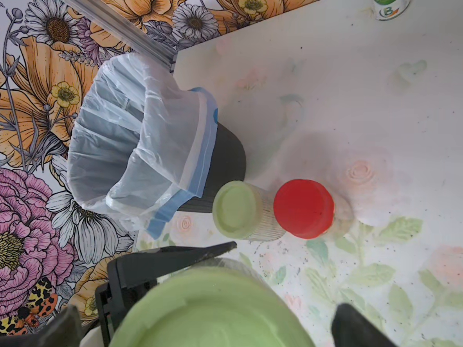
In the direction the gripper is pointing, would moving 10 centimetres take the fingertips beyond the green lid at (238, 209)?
no
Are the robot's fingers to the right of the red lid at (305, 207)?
no
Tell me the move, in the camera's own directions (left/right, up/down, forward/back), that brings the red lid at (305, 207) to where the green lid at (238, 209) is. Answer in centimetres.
left: 7 centimetres / down: 1 centimetre / forward: 6 centimetres
